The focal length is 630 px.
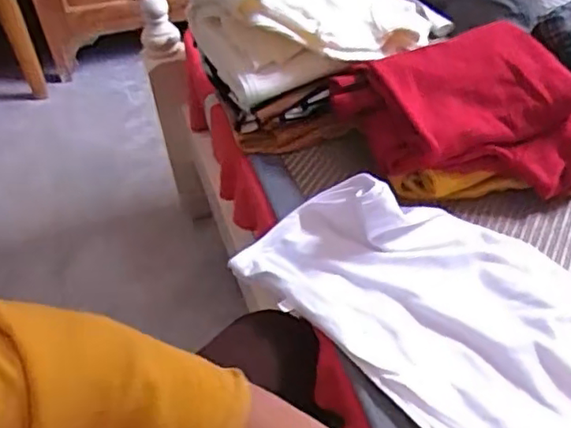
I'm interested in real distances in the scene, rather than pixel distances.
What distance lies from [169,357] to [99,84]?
146.5 cm

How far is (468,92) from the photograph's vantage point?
26.89 inches

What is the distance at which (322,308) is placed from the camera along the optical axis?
1.923 ft

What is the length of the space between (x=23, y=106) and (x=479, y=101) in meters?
1.230

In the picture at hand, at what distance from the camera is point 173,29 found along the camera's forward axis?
102.4 centimetres

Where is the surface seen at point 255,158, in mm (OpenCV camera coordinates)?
(-35, -69, 787)

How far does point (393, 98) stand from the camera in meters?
0.671

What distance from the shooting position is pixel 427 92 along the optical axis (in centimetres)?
68.7

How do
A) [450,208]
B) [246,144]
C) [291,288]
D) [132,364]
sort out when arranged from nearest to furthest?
1. [132,364]
2. [291,288]
3. [450,208]
4. [246,144]

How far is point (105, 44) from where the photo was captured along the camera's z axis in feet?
5.412

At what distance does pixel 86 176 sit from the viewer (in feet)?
4.780

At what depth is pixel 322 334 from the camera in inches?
22.71

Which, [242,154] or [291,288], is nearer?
[291,288]

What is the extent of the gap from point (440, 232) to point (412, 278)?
73mm

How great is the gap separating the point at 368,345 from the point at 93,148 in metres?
1.093

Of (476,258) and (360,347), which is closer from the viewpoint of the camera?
(360,347)

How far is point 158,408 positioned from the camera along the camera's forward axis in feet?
1.041

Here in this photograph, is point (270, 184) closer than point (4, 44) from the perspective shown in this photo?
Yes

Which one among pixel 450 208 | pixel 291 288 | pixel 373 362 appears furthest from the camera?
pixel 450 208

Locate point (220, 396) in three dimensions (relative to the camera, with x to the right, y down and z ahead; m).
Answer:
(-0.032, 0.094, 0.333)

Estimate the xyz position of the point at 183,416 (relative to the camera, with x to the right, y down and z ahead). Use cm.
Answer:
(-4.9, 10.0, 32.1)

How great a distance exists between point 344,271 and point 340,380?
0.355ft

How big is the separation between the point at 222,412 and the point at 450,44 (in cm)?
56.3
